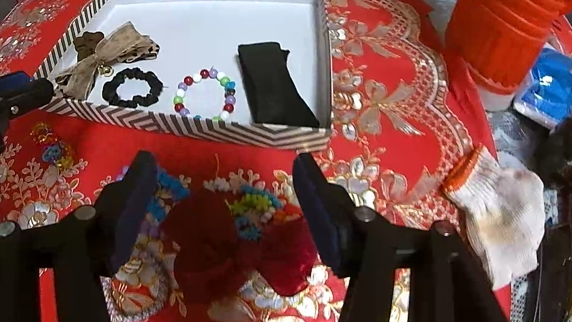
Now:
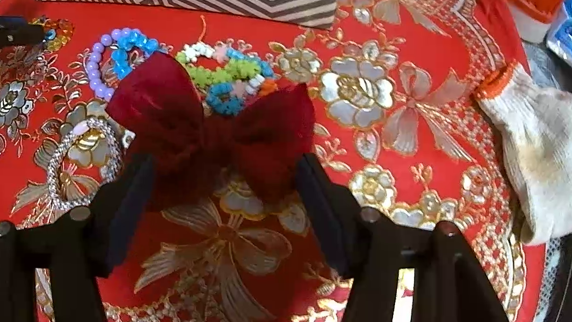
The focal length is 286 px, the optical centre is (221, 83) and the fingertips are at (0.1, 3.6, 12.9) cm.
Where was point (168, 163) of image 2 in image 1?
[208, 275]
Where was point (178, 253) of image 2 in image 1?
out of view
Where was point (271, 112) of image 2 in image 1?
[285, 242]
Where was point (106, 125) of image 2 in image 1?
[146, 253]
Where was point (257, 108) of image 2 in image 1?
[274, 235]
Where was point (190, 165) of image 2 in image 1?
[225, 274]
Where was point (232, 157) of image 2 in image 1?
[259, 269]
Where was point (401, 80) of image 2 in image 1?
[382, 188]
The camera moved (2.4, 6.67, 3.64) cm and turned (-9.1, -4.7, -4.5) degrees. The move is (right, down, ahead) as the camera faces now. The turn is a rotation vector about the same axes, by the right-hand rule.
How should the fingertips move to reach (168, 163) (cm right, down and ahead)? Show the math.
In image 1: (208, 275)
Lens distortion: too large to triangulate
Estimated depth ≈ 13.1 cm
Right of the camera ≈ -2.6 cm
Down from the camera ≈ 3.8 cm
Offset = (right, down, depth) - fingertips = (-2.6, 3.8, 13.1) - (0.1, 3.6, 12.9) = (-2.7, 0.2, 0.2) cm
Between the fingers? maybe
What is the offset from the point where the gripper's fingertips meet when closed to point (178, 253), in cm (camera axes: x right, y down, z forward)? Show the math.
In image 1: out of view, so can't triangulate
Estimated depth ≈ 12.4 cm
Right of the camera ≈ -2.2 cm
Down from the camera ≈ 8.5 cm
Offset = (right, down, depth) - fingertips = (-2.2, 8.5, 12.4) - (0.1, 3.6, 12.9) = (-2.3, 4.9, -0.5) cm
Between the fingers? no
